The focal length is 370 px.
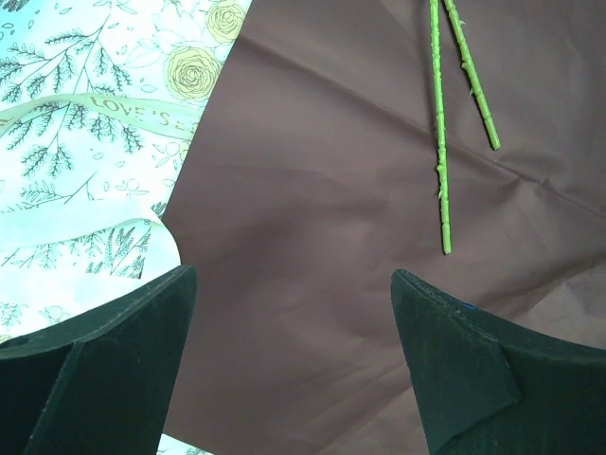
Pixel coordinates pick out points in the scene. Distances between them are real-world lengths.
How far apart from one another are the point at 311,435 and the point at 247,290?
12.3 cm

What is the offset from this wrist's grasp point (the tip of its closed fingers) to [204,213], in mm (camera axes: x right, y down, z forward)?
(-62, -30, 107)

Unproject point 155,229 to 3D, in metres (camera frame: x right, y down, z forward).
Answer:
(-0.096, -0.001, 0.255)

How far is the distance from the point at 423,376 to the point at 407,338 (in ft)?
0.057

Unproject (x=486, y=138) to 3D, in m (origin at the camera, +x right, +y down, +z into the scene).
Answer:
(0.136, -0.065, 0.262)

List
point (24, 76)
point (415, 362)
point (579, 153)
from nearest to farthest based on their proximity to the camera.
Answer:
point (415, 362) < point (24, 76) < point (579, 153)

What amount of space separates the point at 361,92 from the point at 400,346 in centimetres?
18.5

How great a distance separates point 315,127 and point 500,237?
15.8cm

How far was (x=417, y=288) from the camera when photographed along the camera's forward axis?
12.0 cm

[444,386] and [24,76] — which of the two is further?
[24,76]

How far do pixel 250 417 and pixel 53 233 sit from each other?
19.2cm

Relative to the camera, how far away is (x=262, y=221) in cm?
25.9

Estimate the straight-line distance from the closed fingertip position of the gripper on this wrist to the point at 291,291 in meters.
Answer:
0.119

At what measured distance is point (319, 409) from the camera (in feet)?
0.911

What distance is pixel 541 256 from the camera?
0.905ft

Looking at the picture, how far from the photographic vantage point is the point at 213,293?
26.2 cm

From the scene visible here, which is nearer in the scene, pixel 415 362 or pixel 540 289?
pixel 415 362

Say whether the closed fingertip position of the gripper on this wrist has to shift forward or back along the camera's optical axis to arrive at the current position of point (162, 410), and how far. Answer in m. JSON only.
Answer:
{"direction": "back", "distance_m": 0.034}

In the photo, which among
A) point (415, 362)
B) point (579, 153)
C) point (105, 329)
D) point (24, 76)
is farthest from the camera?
point (579, 153)

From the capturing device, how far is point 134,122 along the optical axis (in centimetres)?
24.7

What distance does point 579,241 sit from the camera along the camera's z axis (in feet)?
0.907

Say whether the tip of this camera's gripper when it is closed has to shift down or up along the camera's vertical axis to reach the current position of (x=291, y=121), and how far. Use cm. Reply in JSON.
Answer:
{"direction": "up", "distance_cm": 9.2}

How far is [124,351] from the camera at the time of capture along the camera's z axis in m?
0.089

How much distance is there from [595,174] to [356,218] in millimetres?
181

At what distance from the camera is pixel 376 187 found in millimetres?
261

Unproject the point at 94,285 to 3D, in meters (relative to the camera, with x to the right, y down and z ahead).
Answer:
(-0.141, 0.038, 0.258)
